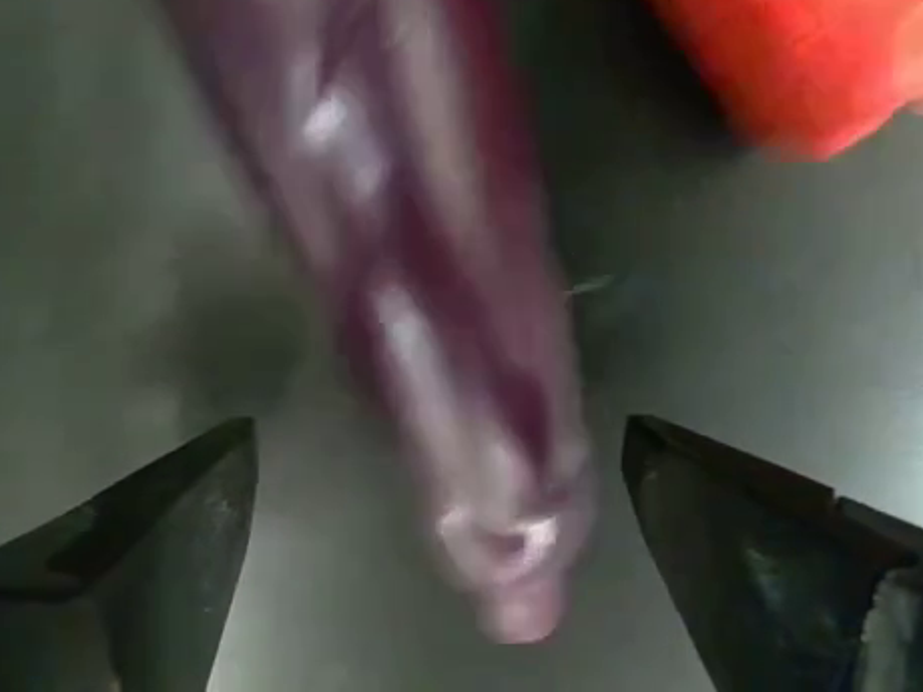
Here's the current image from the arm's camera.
> Calculate the gripper-frame translation, excluding approach, that aligns the gripper with the eggplant at (420,271).
(1) left: 0.7 cm, up: 3.1 cm (2) left: 0.7 cm, down: 3.1 cm
1
